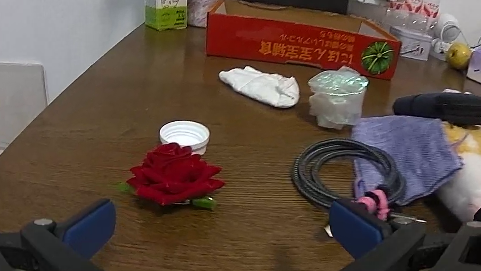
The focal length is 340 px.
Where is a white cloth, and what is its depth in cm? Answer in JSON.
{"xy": [260, 86], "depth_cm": 40.0}
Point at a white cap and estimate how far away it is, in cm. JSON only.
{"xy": [184, 133], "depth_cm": 27.8}
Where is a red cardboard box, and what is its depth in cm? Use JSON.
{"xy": [301, 40], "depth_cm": 51.1}
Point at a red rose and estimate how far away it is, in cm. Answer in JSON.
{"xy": [175, 174], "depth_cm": 20.8}
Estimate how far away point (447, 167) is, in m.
0.205
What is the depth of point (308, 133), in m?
0.331
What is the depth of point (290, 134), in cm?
32.9
